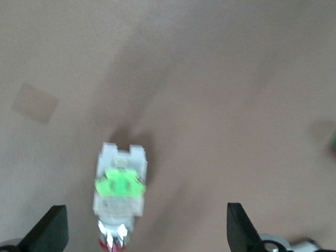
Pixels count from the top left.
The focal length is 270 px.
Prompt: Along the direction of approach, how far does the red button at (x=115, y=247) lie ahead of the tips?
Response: I'd say 3.9 centimetres.

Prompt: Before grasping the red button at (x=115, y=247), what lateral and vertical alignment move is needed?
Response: It needs 2.9 centimetres left and 5.0 centimetres down.

